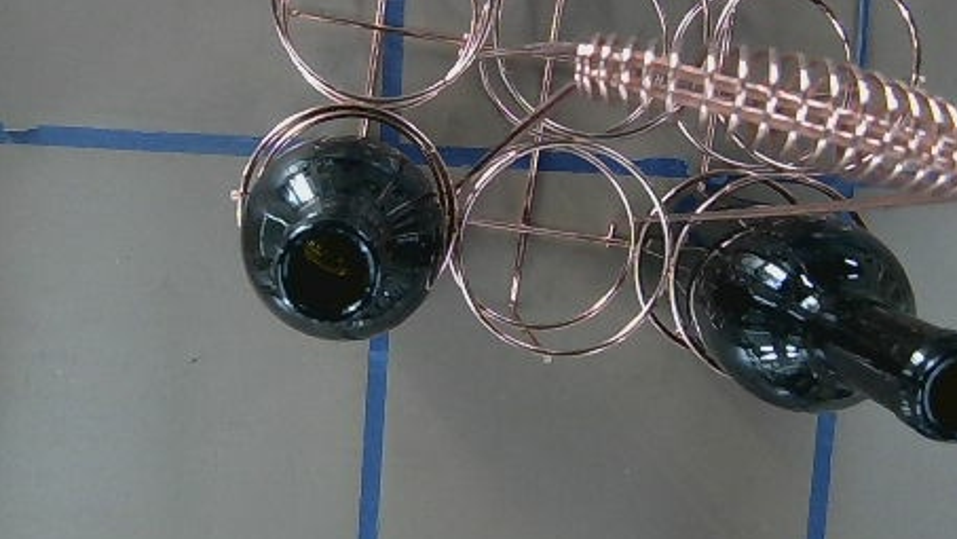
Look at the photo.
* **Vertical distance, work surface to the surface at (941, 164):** 316 millimeters
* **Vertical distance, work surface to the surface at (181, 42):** 0 millimeters
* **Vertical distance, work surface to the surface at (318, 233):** 251 millimeters
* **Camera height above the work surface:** 492 millimeters
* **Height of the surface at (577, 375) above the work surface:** 0 millimeters
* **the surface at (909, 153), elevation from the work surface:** 318 millimeters
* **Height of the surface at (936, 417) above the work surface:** 250 millimeters
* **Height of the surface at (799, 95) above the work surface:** 314 millimeters
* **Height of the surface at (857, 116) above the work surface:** 317 millimeters
